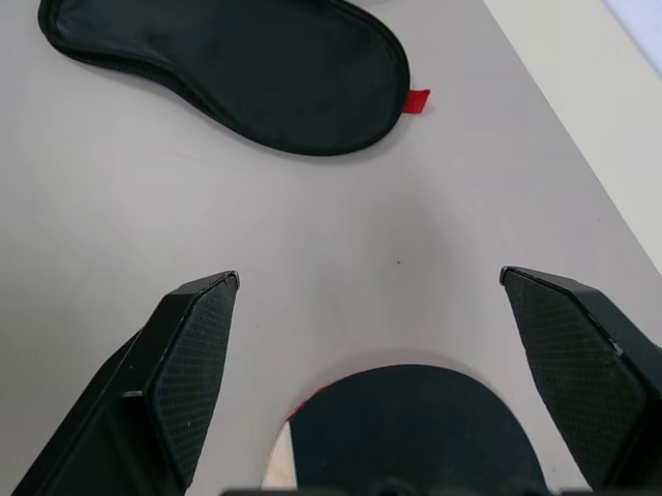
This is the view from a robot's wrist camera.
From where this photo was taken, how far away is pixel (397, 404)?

roughly 0.201 m

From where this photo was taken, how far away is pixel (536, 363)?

roughly 0.092 m

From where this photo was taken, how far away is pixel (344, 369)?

roughly 0.209 m

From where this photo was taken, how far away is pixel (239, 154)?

roughly 0.248 m

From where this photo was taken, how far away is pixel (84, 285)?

roughly 0.198 m

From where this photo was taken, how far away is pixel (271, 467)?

roughly 0.179 m

